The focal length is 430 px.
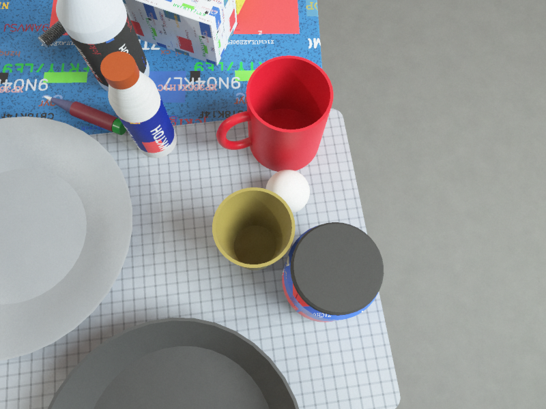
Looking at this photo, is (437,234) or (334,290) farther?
(437,234)

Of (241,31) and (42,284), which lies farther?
(241,31)

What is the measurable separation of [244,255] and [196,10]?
0.278m

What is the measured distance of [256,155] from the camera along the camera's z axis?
49.5cm

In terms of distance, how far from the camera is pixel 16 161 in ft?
1.610

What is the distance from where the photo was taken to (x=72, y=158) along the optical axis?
0.488m

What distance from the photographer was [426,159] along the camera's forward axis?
57.46 inches

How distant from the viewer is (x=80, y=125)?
0.515 meters

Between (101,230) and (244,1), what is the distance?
1.159 feet

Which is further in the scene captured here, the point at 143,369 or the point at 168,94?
the point at 168,94

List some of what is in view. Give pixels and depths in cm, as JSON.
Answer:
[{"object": "mug", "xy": [286, 107], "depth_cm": 52.0}, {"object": "cup", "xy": [253, 228], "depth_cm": 47.9}, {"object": "jar", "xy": [332, 273], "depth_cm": 37.2}, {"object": "marker", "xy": [91, 115], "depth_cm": 49.8}]

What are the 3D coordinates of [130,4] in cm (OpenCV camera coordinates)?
(-16.3, -22.9, 49.0)

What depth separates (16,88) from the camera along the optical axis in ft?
1.730

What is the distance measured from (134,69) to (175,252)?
198mm

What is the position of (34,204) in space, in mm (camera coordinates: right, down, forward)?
(-267, 0, 479)

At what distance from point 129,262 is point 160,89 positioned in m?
0.217

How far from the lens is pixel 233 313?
1.493 ft

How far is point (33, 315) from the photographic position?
0.439 metres
